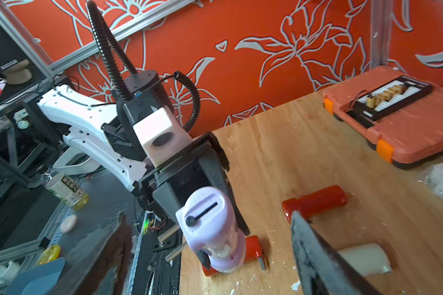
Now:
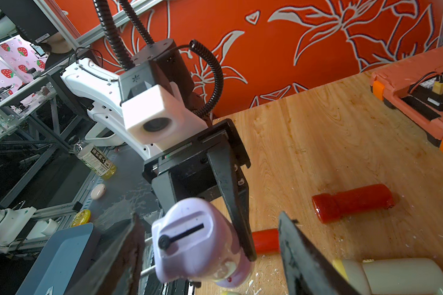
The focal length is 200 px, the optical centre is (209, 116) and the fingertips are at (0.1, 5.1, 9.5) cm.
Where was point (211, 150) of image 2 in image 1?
[202, 157]
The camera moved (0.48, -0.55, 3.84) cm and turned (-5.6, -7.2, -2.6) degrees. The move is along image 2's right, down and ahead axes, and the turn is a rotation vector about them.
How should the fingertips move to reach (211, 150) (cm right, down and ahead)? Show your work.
In image 1: (202, 157)
Lens distortion: small, but non-square pixels can throw off triangulation
Depth ≈ 18.3 cm
Right of the camera ≈ 0.2 cm
Down from the camera ≈ 2.9 cm
Offset = (right, down, depth) − fingertips = (0.2, 2.9, 18.3) − (0.1, 5.1, 9.5) = (0.1, -2.2, 8.8) cm
If I closed now, would that point be between the fingertips? no
